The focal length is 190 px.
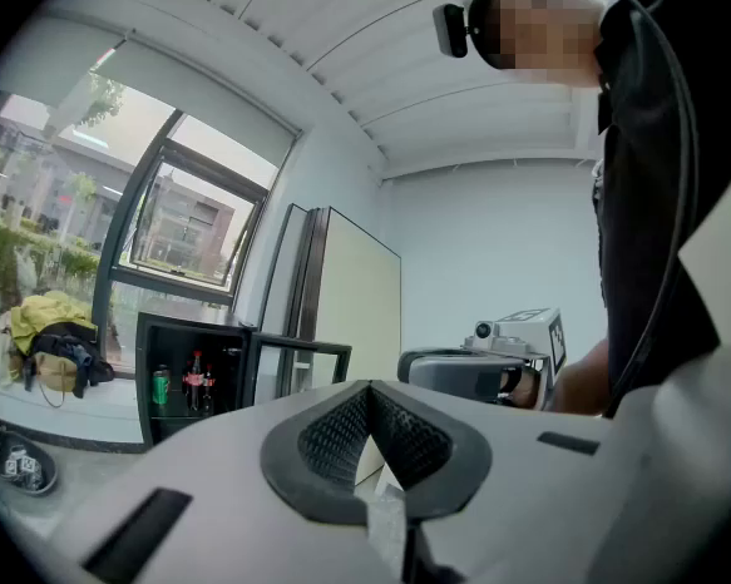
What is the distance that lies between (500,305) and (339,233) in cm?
124.6

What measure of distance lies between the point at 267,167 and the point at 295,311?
1247mm

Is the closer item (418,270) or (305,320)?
(305,320)

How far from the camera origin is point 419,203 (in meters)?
1.760

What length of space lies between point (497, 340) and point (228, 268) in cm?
172.1

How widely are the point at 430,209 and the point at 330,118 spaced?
4.132 ft

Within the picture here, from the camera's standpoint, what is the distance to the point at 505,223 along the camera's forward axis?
1.277 m

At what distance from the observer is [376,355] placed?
131.1 cm

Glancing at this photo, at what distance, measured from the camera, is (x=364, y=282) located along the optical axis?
1285 mm

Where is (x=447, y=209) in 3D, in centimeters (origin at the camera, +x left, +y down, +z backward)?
(-75.0, -76.2, -158.9)

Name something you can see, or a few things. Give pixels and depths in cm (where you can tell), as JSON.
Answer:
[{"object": "door", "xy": [299, 342], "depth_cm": 65.7}, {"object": "green can", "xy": [161, 387]}, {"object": "soda bottle", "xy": [194, 377]}]

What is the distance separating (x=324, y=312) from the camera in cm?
99.0

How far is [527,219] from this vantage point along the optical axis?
1.182m

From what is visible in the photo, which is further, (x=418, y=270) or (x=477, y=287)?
(x=418, y=270)

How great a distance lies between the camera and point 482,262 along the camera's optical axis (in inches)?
52.81

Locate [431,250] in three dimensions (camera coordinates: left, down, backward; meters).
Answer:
(-0.586, -0.373, -1.598)

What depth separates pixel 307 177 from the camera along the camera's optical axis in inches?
52.08

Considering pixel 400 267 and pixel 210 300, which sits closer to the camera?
pixel 210 300
